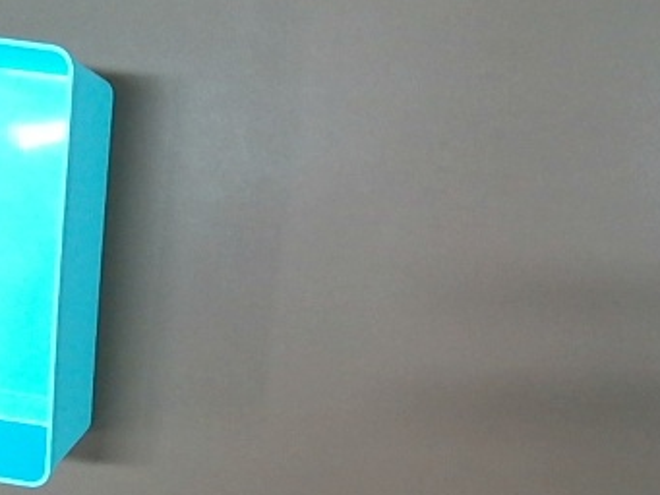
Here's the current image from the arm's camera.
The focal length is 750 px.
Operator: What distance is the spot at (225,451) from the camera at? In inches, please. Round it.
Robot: 26 in
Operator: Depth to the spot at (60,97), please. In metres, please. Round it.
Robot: 0.64 m
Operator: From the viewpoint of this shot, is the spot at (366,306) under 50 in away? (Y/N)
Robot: Y
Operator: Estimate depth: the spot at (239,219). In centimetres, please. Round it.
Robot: 63 cm
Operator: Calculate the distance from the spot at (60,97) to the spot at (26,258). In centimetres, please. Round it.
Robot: 14 cm
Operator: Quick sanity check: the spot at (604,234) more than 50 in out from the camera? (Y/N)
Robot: N
